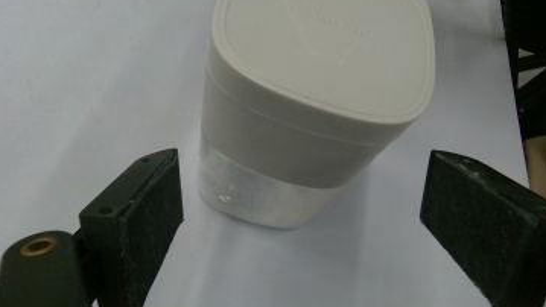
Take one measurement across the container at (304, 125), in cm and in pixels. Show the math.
Physical span ≈ 7.2 cm
Opposite edges: (203, 104), (428, 104)
Span in the image = 428 - 203 = 225 px
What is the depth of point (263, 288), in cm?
17.4
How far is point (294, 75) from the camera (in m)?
0.093
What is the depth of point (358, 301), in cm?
18.2
